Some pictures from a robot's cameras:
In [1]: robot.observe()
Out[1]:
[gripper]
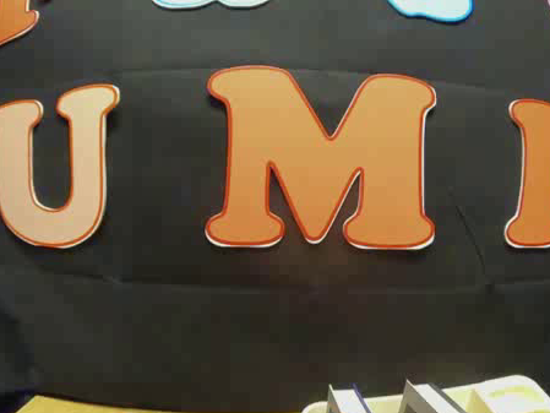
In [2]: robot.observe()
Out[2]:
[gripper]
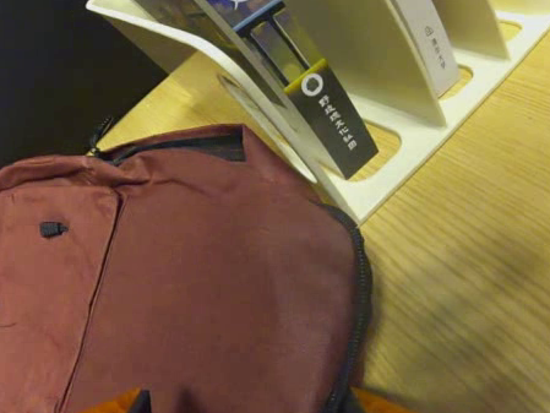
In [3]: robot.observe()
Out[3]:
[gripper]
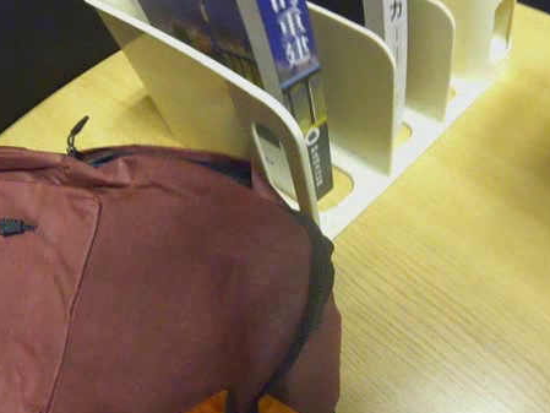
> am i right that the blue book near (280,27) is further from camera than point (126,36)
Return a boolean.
False
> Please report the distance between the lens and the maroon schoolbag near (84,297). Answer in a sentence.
In camera coordinates, the maroon schoolbag near (84,297) has a depth of 23.9 centimetres.
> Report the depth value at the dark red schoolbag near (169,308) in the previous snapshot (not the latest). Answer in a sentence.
Judging by eye, the dark red schoolbag near (169,308) in the previous snapshot (not the latest) is 20.9 centimetres from the camera.
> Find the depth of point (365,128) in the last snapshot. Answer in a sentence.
Point (365,128) in the last snapshot appears at a camera distance of 28.7 centimetres.
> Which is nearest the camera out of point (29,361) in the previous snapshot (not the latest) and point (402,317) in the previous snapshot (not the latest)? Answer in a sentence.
Between point (29,361) in the previous snapshot (not the latest) and point (402,317) in the previous snapshot (not the latest), the one closer to the camera is point (402,317) in the previous snapshot (not the latest).
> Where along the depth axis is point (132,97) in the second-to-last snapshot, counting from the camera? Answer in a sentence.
Along the camera's viewing axis, point (132,97) in the second-to-last snapshot is 57.8 centimetres out.
